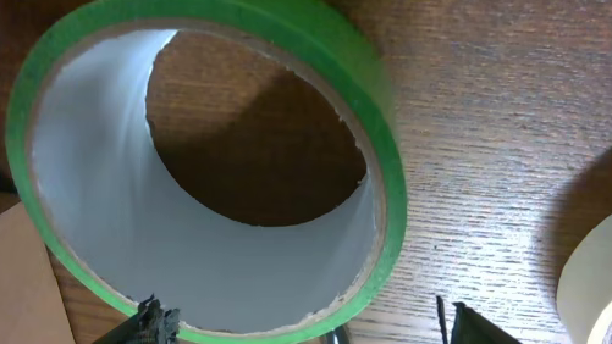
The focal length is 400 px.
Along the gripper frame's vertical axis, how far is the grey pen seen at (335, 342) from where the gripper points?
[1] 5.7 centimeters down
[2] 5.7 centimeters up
[1] 5.7 centimeters down
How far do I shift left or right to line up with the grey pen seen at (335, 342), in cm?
1.1 centimeters to the right
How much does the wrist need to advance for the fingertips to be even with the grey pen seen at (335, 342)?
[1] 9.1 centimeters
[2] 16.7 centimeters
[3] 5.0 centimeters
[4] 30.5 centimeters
[3] 5.0 centimeters
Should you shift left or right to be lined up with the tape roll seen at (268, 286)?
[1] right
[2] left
[2] left
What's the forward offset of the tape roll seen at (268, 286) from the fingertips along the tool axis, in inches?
1.0 inches
